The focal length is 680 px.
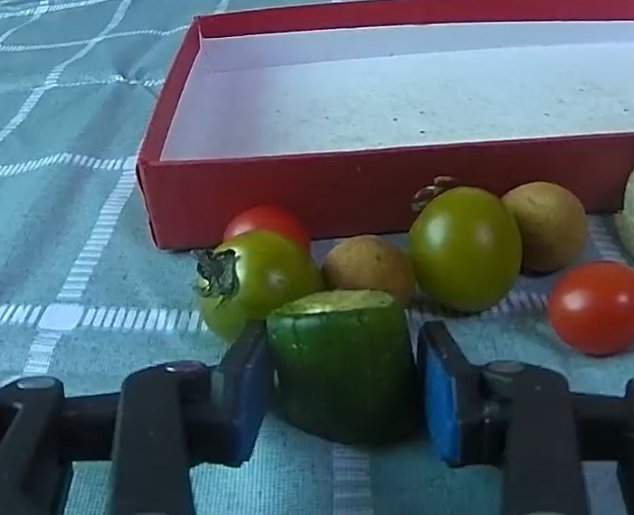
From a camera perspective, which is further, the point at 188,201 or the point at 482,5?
the point at 482,5

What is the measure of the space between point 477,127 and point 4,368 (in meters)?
0.218

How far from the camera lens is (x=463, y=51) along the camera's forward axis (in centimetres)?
37.5

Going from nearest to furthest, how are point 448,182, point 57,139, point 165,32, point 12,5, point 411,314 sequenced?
point 411,314, point 448,182, point 57,139, point 165,32, point 12,5

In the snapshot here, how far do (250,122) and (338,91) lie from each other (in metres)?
0.054

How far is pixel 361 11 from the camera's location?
369mm

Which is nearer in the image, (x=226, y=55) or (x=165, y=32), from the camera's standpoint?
(x=226, y=55)

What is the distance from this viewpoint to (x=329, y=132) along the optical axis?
0.297m

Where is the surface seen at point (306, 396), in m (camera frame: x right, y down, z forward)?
(-0.002, 0.030, 0.143)

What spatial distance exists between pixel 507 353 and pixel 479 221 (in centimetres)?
3.8

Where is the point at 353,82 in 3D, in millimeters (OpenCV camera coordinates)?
(19, -92, 347)

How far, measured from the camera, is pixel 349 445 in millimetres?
148

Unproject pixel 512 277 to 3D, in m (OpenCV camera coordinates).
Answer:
(0.056, 0.007, 0.189)

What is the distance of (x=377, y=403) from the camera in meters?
0.141

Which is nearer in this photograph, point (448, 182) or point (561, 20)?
point (448, 182)

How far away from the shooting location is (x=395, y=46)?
37.5 cm

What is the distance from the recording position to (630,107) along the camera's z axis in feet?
1.008

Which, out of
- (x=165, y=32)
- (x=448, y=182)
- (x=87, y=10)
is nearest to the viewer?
(x=448, y=182)

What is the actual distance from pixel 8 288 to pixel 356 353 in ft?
0.451

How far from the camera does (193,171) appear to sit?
0.701 feet

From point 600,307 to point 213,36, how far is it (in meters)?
0.282

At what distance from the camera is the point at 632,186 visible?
0.212m

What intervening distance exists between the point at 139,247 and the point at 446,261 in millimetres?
111
